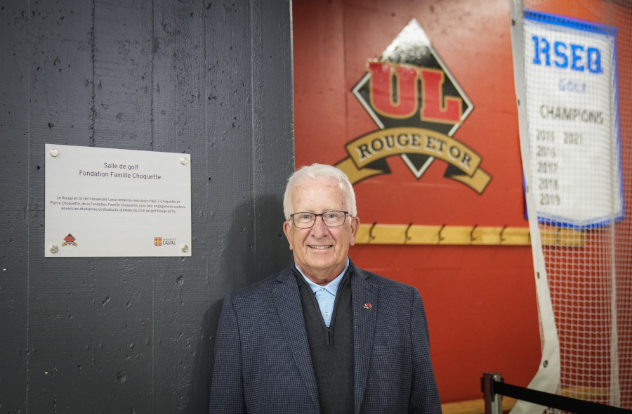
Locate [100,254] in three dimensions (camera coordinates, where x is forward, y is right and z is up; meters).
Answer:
(1.49, -0.60, -0.13)

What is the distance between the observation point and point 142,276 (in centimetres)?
154

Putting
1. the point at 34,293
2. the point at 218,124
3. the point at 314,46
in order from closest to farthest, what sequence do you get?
the point at 34,293, the point at 218,124, the point at 314,46

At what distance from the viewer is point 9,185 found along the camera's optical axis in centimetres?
140

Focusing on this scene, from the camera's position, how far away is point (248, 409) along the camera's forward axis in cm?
152

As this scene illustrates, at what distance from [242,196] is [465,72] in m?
2.18

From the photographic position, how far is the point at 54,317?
1.42 m

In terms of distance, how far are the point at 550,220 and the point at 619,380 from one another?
1.13m

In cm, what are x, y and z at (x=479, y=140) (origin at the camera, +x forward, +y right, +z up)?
(337, 104, 42)

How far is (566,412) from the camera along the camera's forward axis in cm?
333

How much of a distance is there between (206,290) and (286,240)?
317 millimetres

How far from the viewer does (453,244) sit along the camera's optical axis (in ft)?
10.6

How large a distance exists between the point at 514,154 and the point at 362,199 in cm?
119

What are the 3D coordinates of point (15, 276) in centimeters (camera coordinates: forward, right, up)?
(139, -79, -18)

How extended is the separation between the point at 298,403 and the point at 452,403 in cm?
195

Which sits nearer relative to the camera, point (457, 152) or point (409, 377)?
point (409, 377)

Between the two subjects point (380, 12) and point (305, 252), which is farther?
point (380, 12)

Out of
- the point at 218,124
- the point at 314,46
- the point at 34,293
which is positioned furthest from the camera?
the point at 314,46

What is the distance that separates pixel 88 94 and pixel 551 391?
2.29m

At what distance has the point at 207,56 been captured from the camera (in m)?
1.69

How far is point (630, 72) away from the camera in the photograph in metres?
3.72

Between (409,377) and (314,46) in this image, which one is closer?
(409,377)

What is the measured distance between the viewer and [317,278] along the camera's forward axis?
1667 mm
